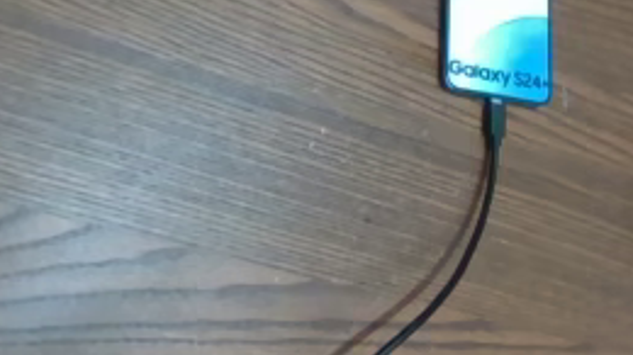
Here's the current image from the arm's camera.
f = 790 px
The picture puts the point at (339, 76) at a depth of 17 in.
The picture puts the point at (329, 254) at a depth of 17 in.
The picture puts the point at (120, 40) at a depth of 15 in.
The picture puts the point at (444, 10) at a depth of 18 in.
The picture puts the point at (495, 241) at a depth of 19 in.
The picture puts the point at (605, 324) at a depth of 20 in.
